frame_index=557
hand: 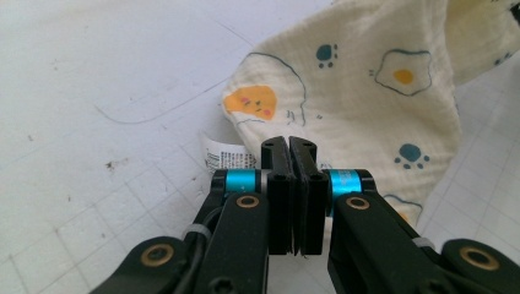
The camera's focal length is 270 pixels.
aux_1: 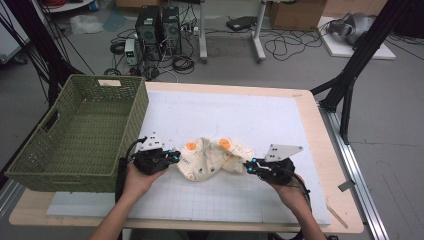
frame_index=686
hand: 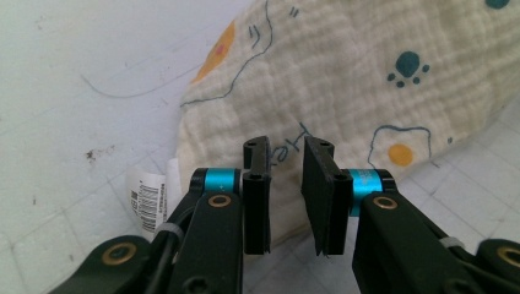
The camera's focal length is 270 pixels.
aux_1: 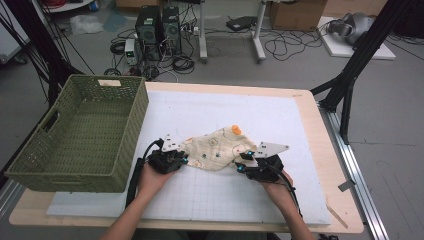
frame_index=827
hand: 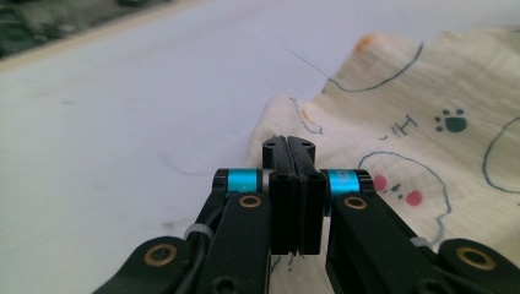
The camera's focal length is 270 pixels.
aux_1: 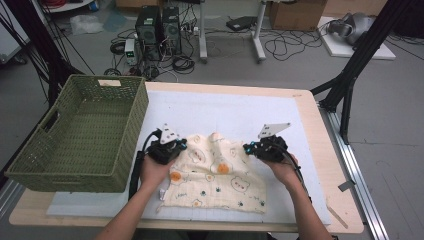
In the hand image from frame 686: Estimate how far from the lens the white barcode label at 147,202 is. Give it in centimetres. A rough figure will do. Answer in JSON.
{"answer_cm": 9}

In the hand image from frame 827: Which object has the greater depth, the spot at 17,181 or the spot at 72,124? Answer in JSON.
{"answer": "spot at 72,124"}

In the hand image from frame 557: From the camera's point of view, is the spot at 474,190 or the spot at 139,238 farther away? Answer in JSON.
{"answer": "spot at 474,190"}

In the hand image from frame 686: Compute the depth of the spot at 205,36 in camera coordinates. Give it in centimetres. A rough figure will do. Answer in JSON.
{"answer_cm": 16}

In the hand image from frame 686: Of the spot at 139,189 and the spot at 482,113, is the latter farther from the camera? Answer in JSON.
{"answer": true}

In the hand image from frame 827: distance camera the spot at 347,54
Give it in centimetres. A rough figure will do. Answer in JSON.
{"answer_cm": 24}

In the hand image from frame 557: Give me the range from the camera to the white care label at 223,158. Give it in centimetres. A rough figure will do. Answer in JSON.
{"answer_cm": 15}

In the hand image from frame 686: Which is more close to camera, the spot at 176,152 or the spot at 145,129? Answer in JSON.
{"answer": "spot at 176,152"}

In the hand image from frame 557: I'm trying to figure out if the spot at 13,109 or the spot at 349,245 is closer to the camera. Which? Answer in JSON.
{"answer": "spot at 349,245"}

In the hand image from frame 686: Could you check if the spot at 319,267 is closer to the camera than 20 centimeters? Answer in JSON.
{"answer": true}

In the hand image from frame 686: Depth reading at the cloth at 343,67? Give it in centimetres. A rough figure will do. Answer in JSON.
{"answer_cm": 11}

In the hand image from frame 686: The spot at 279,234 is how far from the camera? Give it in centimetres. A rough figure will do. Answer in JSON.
{"answer_cm": 10}

